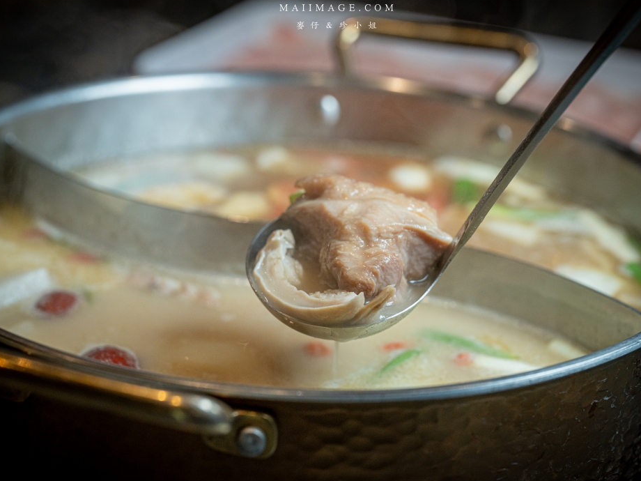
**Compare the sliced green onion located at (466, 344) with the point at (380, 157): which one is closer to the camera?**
The sliced green onion located at (466, 344), by the look of it.

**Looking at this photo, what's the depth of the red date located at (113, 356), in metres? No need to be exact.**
Roughly 0.38 m from the viewpoint.

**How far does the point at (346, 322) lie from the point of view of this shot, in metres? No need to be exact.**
The camera is 0.34 m from the point at (346, 322).

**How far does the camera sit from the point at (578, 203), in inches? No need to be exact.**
I'd estimate 21 in.

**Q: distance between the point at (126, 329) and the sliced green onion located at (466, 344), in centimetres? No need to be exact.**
approx 13 cm

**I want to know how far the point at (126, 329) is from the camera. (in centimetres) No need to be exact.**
40 cm or so.

